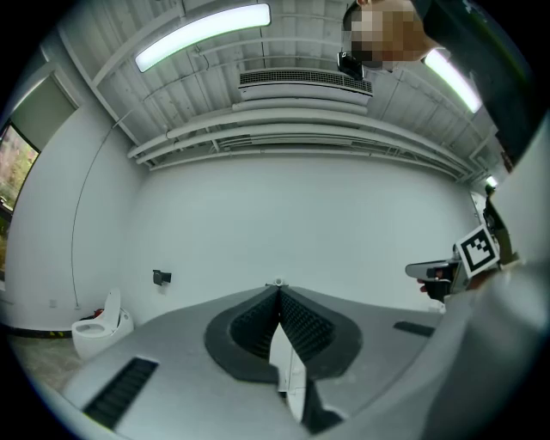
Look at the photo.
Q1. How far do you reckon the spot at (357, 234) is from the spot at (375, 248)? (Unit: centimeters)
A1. About 21.0 centimetres.

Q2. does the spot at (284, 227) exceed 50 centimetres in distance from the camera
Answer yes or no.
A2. yes

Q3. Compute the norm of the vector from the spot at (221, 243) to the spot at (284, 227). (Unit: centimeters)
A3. The distance is about 57.6 centimetres.

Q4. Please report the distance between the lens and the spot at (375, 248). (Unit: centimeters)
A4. 97.1 centimetres from the camera.

